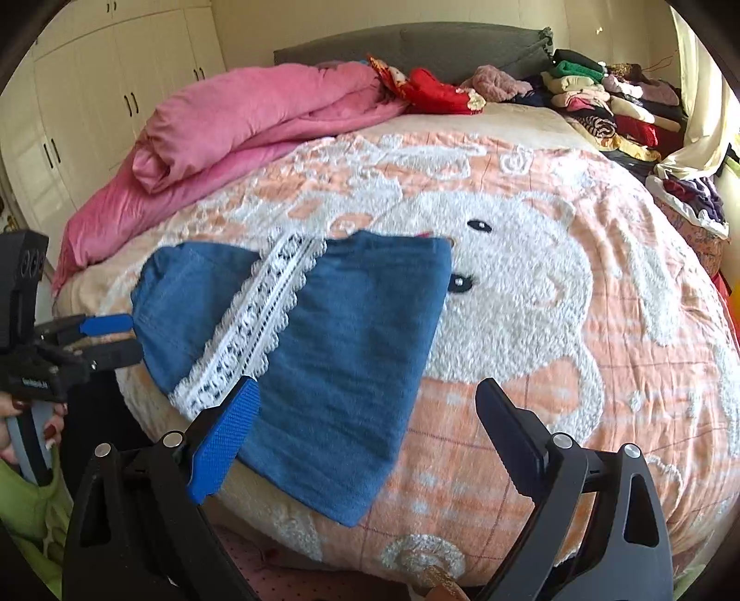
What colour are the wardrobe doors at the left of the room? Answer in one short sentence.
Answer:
The wardrobe doors are cream.
In this picture, how far from the camera is point x=396, y=283?
Answer:
About 23.0 centimeters.
So how far away from us is the spot located at x=352, y=333 in this picture?
Answer:
About 21.3 centimeters.
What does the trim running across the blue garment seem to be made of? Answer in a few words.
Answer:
White lace
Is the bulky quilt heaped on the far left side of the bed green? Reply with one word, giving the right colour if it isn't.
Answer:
Pink
Is point x=225, y=247 located more distant from the camera compared to point x=325, y=193? Return a boolean.
Answer:
False
Range to point x=579, y=457?
Answer:
About 5.5 centimeters.
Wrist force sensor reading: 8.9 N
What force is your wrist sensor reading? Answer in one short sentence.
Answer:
My wrist force sensor reads 8.9 N.
